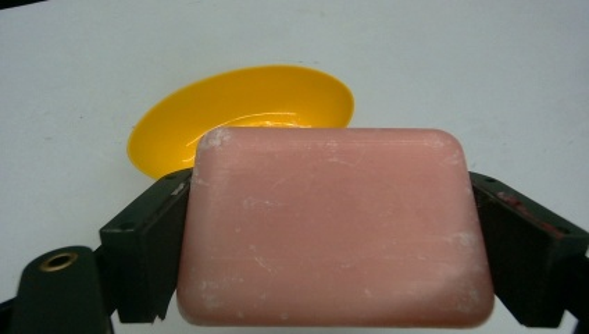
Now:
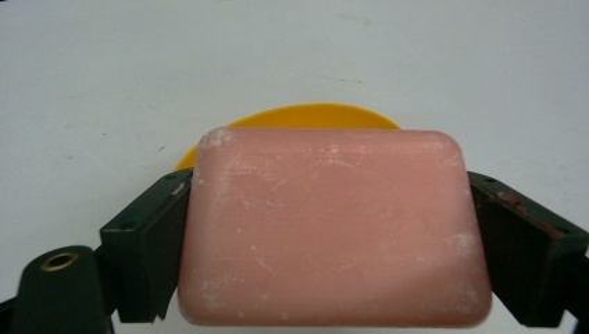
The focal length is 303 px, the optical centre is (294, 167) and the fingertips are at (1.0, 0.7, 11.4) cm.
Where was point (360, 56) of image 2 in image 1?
[317, 41]
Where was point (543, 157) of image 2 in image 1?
[484, 116]
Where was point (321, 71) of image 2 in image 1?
[281, 55]
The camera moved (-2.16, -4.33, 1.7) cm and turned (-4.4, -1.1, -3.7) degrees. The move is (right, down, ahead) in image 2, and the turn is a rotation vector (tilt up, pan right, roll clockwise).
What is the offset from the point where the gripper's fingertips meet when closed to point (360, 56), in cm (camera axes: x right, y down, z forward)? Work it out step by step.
Same point in image 1: (317, 41)
Lens distortion: small
Without the rotation = (317, 41) rotated by (4.4, 1.1, 3.7) degrees = (333, 15)
Parallax in y = 15 - 56 = -41 px
Pixels from centre = 15 - 167 = -152 px
Depth = (focal length · move down - pixels from centre · move ahead) / parallax = (303 · (-4.33) - (-152) · 1.7) / (-41) = (-1311.99 - (-258.4)) / (-41) = -1053.59 / (-41) = 25.7 cm
Right of the camera = (x - centre x) · depth / focal length = (360 - 294) · 25.7 / 303 = 5.6 cm
Down from the camera = (y - centre y) · depth / focal length = (56 - 167) · 25.7 / 303 = -9.4 cm
Offset = (right, down, depth) - fingertips = (5.6, -9.4, 25.7) - (1.0, 0.7, 11.4) = (4.6, -10.1, 14.3) cm
If I closed now, would that point be between the fingertips? no
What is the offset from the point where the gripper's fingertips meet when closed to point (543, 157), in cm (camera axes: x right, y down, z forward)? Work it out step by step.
Same point in image 1: (484, 116)
Lens distortion: small
Without the rotation = (484, 116) rotated by (4.4, 1.1, 3.7) degrees = (499, 104)
Parallax in y = 104 - 157 = -53 px
Pixels from centre = 104 - 167 = -63 px
Depth = (focal length · move down - pixels from centre · move ahead) / parallax = (303 · (-4.33) - (-63) · 1.7) / (-53) = (-1311.99 - (-107.1)) / (-53) = -1204.89 / (-53) = 22.7 cm
Right of the camera ≈ 18.9 cm
Down from the camera ≈ -0.7 cm
Offset = (right, down, depth) - fingertips = (18.9, -0.7, 22.7) - (1.0, 0.7, 11.4) = (17.9, -1.4, 11.3) cm
If I closed now, would that point be between the fingertips? no
